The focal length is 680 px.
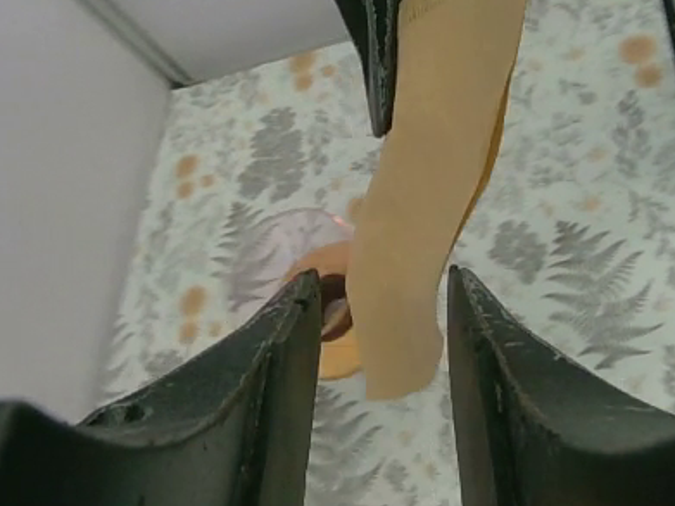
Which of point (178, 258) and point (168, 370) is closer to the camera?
point (168, 370)

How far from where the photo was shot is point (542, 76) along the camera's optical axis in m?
0.749

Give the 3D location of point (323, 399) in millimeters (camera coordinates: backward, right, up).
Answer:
(-713, -13, -150)

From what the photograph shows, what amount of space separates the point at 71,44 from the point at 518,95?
598 mm

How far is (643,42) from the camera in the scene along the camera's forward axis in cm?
70.6

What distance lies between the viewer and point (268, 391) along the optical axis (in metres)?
0.091

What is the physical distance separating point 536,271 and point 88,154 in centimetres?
60.3

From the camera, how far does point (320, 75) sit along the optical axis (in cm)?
92.1

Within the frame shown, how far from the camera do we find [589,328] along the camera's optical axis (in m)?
0.613

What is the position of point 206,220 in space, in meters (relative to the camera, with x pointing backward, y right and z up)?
(-0.903, -0.171, 0.044)

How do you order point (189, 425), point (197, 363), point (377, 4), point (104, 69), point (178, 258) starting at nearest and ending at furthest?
point (189, 425), point (197, 363), point (377, 4), point (178, 258), point (104, 69)

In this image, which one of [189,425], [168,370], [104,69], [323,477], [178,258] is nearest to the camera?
[189,425]

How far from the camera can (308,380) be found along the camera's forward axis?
12.6cm

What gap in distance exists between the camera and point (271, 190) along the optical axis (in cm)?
87.1

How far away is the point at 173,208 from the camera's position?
0.942m

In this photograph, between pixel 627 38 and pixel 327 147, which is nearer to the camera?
pixel 627 38

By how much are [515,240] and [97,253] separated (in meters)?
0.541

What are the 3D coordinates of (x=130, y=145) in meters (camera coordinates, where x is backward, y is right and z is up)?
(-0.988, -0.297, 0.155)

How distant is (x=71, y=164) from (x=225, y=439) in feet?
2.929

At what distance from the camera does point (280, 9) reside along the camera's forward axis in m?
0.957

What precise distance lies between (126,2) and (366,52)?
86.4 centimetres

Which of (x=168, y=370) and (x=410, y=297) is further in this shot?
(x=168, y=370)

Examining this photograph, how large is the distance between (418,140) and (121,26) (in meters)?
0.924
